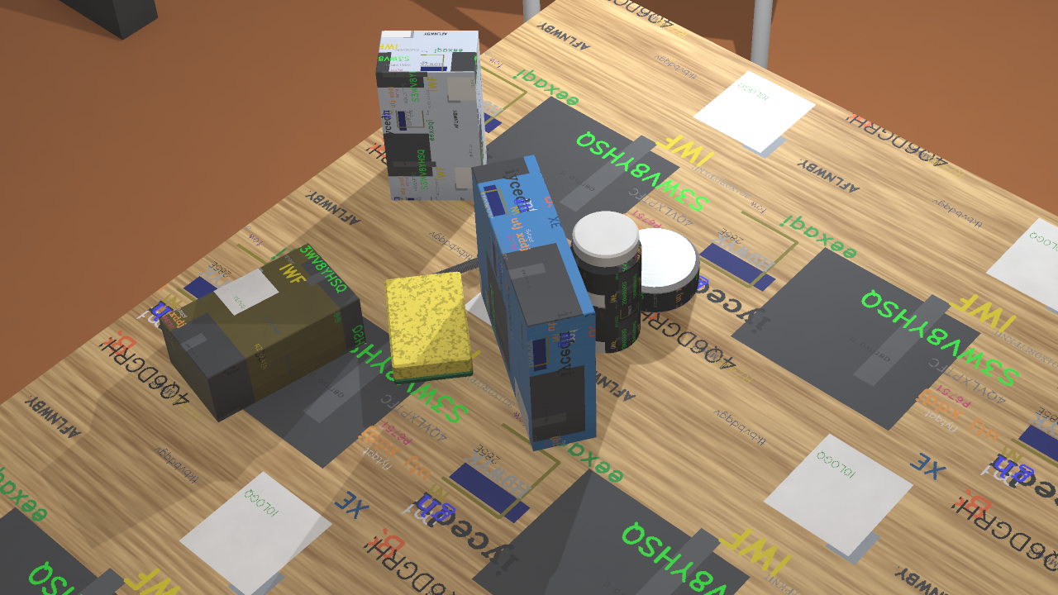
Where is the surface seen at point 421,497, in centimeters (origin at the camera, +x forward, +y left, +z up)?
(153.6, 9.2, -17.1)

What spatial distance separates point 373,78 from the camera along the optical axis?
3041mm

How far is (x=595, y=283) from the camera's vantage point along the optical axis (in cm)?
156.7

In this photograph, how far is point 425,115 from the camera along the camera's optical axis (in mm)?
1704

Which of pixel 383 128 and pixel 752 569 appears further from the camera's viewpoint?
pixel 383 128

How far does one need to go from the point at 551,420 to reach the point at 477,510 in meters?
0.100

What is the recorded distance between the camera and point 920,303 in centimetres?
167.0

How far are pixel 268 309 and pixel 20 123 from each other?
154.4 centimetres

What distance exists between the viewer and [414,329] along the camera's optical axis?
1634 mm

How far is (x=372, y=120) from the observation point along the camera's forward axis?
9.740ft

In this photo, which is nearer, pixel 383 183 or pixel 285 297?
pixel 285 297

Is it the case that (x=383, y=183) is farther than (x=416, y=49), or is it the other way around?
(x=383, y=183)

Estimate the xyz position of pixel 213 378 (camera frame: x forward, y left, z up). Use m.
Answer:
(1.559, 0.275, -0.070)

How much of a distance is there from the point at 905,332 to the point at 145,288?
4.661ft

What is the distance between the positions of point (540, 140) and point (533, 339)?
43.1cm

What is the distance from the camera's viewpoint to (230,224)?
2.811 m

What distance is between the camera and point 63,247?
278.8 centimetres
